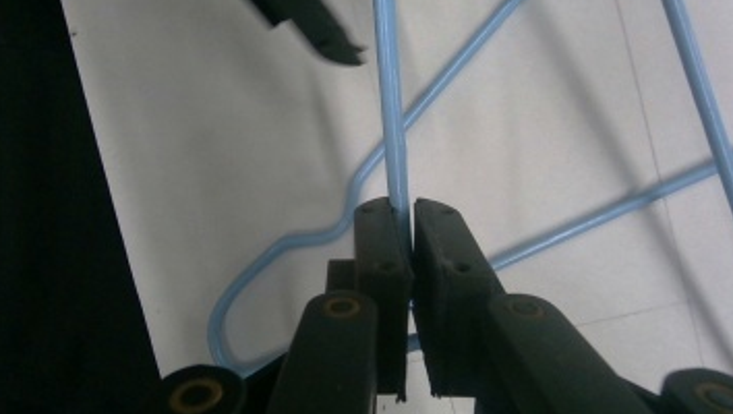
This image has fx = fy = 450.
how far away is pixel [21, 67] from pixel [235, 311]
(Unit: centimeters)
Answer: About 18.2 cm
What distance is pixel [7, 201] from the camera at in centimeters?
Answer: About 23.4 cm
Say how much deeper pixel [21, 67] sits than pixel [235, 311]. (Unit: centimeters)
Answer: About 6.0 cm
Where along the depth axis is pixel [162, 234], counting from the camera in centimeters?
Answer: About 17.3 cm
